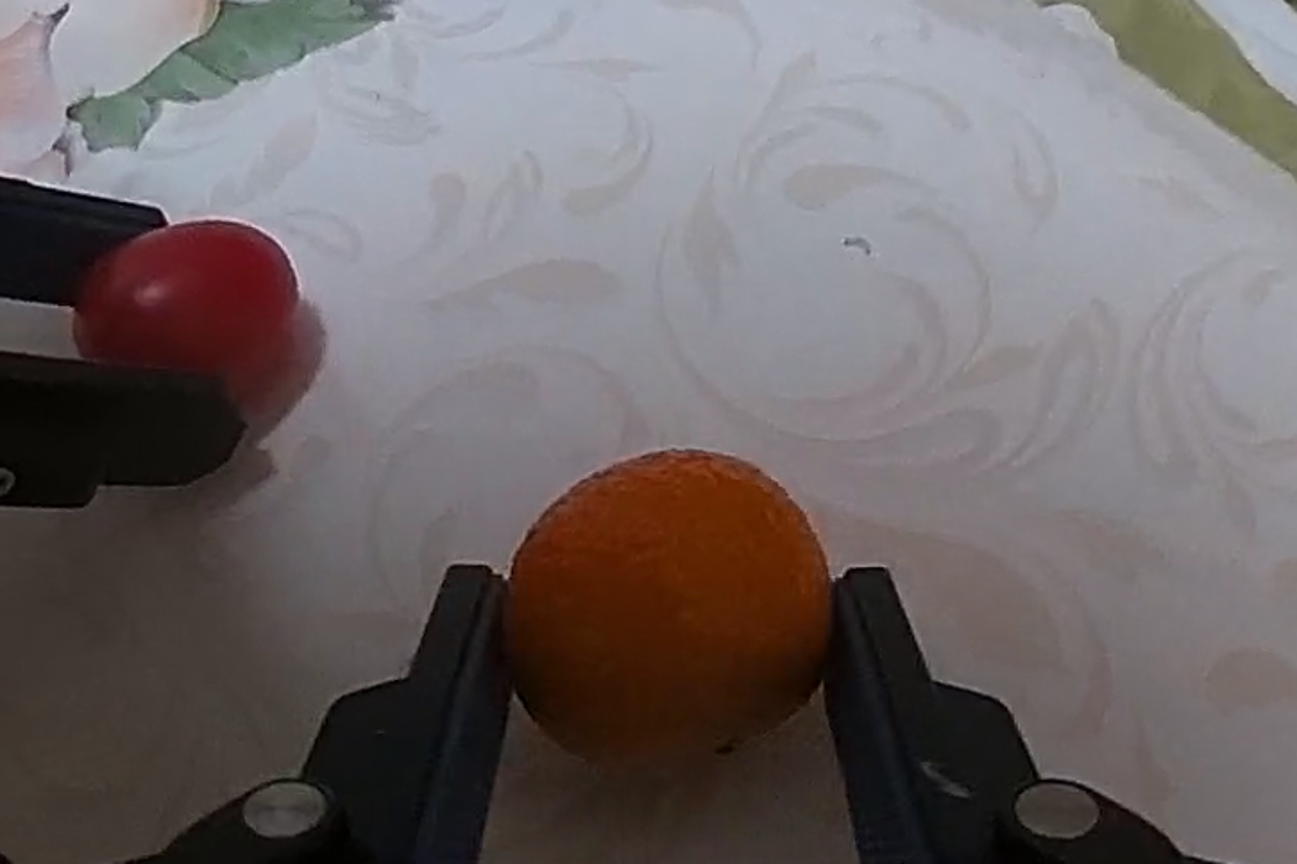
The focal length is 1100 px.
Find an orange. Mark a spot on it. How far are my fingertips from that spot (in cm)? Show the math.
Where the fingertips would meet: pixel (670, 631), depth ≈ 12.9 cm
Orange: pixel (671, 594), depth ≈ 10.3 cm
Ahead = object depth - fingertip depth = 10.3 - 12.9 = -2.6 cm
Right of the fingertips ≈ 0.0 cm
Down from the fingertips ≈ -1.1 cm
Distance = √(ahead² + right² + down²) = √((-2.6)² + 0.0² + (-1.1)²) = 2.8 cm
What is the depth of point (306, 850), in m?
0.070
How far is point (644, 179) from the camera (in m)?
0.177
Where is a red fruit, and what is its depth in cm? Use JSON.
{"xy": [204, 296], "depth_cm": 14.4}
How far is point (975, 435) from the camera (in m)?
0.146
